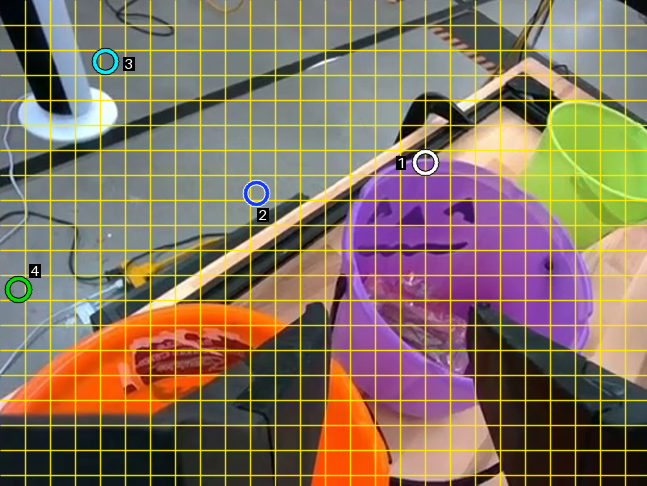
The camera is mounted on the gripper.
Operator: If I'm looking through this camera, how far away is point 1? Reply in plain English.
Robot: Approximately 1.1 ft.
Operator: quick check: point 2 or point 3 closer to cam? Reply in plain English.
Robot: Point 2 is closest.
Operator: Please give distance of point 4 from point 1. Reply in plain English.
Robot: Best guess: 4.2 ft.
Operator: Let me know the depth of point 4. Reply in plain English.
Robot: Somewhere near 4.0 ft.
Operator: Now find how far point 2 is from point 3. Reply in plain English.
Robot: Just about 3.0 ft.
